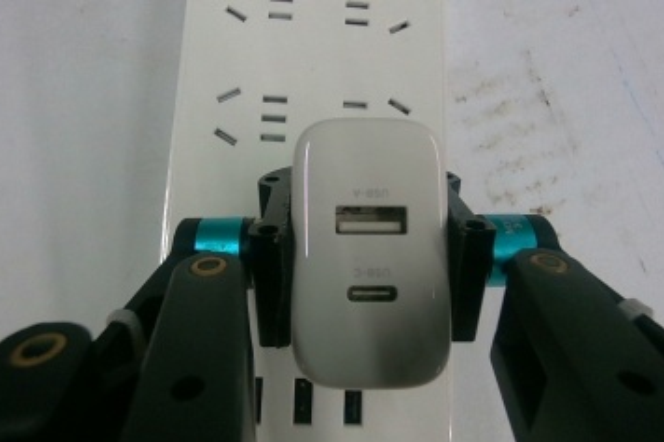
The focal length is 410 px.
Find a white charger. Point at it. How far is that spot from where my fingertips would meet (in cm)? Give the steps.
Where the fingertips would meet: at (354, 246), depth ≈ 11.2 cm
White charger: at (370, 280), depth ≈ 8.8 cm
Ahead = object depth − fingertip depth = 8.8 − 11.2 = -2.4 cm
Right of the fingertips ≈ 0.2 cm
Down from the fingertips ≈ 0.6 cm
Distance = √(ahead² + right² + down²) = √((-2.4)² + 0.2² + 0.6²) = 2.5 cm
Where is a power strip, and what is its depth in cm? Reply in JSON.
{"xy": [291, 64], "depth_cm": 12.9}
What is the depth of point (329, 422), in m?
0.11
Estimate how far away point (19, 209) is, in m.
0.14
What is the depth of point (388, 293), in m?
0.09
